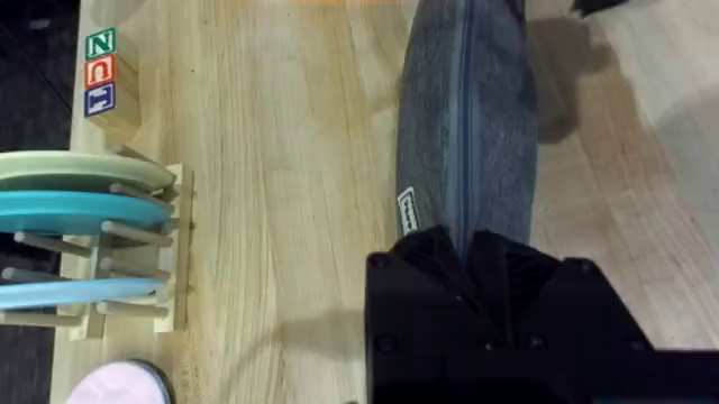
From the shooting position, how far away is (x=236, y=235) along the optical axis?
1.009ft

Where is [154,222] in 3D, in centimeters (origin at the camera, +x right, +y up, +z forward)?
(-13.5, -1.1, 27.4)

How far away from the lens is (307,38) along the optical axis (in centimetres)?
35.4

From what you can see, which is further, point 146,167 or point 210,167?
point 210,167

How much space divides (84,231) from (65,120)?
1.597m

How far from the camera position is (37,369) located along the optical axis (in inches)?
49.91

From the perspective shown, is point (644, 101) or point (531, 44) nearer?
point (644, 101)

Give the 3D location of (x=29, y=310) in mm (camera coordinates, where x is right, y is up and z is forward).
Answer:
(-215, -69, 269)

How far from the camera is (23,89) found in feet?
5.354

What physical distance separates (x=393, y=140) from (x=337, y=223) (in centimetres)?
7.6

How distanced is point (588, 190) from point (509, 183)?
0.086 m

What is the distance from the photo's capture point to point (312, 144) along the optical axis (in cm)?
32.0

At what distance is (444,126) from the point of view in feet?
0.708

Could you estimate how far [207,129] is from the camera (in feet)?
1.129

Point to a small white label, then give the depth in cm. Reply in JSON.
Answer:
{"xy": [408, 211], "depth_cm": 23.7}

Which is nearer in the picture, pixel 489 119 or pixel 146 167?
pixel 489 119

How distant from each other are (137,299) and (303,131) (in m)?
0.170

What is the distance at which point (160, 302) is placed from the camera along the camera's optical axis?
0.284 m
